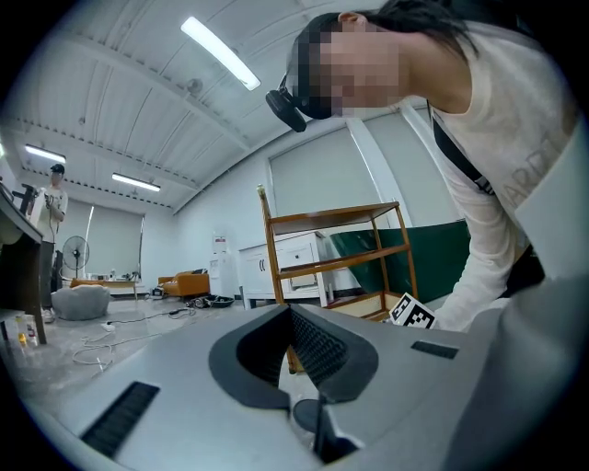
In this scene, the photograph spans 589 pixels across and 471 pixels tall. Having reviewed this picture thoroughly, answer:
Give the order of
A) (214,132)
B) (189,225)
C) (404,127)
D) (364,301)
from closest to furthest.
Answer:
(364,301) < (404,127) < (214,132) < (189,225)

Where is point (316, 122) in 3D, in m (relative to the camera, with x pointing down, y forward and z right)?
(-2.002, 2.038, 0.402)

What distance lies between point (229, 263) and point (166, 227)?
3.414 meters

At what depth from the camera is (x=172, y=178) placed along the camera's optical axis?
2572 mm

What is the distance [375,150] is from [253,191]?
2.104 metres

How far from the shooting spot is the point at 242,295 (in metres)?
1.761

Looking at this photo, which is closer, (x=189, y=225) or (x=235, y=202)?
(x=235, y=202)

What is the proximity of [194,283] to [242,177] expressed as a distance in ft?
7.958

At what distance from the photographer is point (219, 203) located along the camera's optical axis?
2890 millimetres

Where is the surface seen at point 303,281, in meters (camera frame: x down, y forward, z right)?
(0.463, 1.326, 0.097)

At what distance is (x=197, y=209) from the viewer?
336.9 cm

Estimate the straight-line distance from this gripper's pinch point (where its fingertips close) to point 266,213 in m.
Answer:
0.486

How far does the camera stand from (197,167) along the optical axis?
270.9 centimetres

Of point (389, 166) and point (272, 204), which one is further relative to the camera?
point (272, 204)

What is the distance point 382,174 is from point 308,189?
3.621ft

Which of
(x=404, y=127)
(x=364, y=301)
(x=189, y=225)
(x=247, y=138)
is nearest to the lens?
(x=364, y=301)

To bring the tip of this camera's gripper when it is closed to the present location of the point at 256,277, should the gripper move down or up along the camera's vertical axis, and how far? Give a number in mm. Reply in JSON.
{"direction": "down", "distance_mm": 438}

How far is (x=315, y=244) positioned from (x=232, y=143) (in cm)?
264.1

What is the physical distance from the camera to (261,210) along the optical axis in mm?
2277

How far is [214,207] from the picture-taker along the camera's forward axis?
9.727 feet

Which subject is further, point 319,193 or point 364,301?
point 319,193

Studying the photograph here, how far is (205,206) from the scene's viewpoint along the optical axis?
3180 millimetres

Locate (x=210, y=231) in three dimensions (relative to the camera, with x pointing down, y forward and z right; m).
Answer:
(-0.092, 2.920, -1.924)

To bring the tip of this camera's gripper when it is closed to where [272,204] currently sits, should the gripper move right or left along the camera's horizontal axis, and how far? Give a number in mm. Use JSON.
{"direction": "left", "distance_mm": 359}

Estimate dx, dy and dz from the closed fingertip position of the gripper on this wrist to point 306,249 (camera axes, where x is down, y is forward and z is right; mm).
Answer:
(88, 1224, 114)

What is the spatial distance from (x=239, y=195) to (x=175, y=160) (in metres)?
1.784

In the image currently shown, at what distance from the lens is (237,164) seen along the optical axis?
9.257ft
